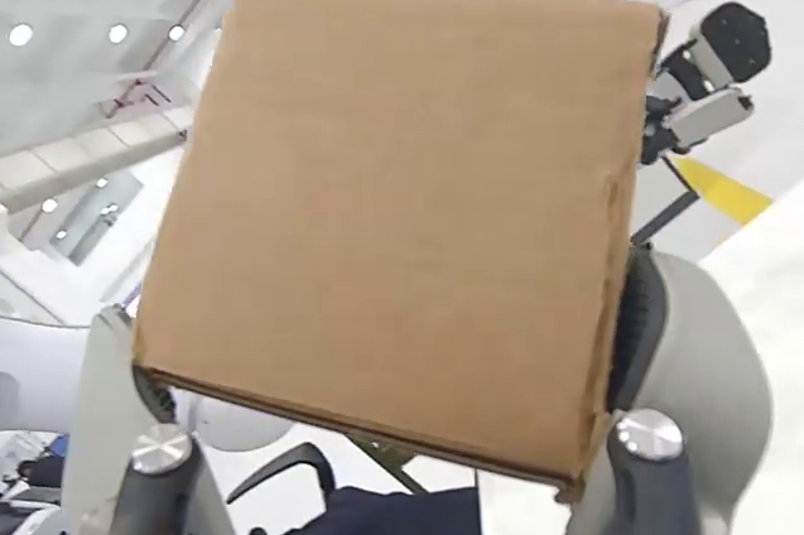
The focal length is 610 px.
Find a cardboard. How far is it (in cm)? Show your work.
Position in the image: (398, 227)
Opposite edges: (176, 180), (626, 250)
Size in pixels = sqrt((626 - 176)**2 + (250 - 180)**2) = 455 px
Actual size ~ 7.7 cm
Depth = focal length * actual size / size in pixels = 610 * 7.7 / 455 = 10.3 cm
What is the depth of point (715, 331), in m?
0.092
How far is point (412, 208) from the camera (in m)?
0.098
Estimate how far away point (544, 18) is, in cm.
9.9
